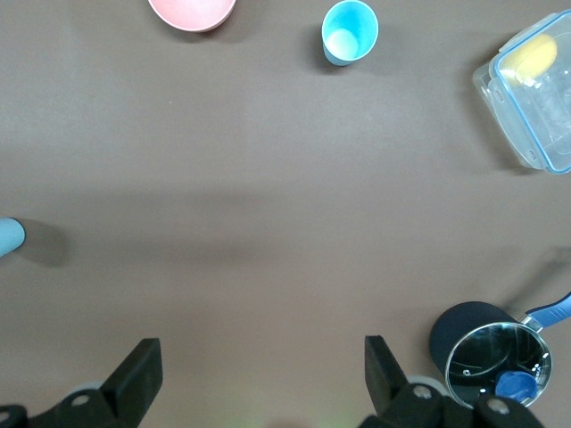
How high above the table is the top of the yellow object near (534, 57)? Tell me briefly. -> Its top is 0.063 m up.
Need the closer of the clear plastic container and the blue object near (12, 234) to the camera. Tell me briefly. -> the clear plastic container
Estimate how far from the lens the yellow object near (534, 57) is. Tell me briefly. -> The yellow object near (534, 57) sits about 0.486 m away.
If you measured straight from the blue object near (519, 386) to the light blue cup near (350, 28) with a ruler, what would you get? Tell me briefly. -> Somewhere around 0.603 m.
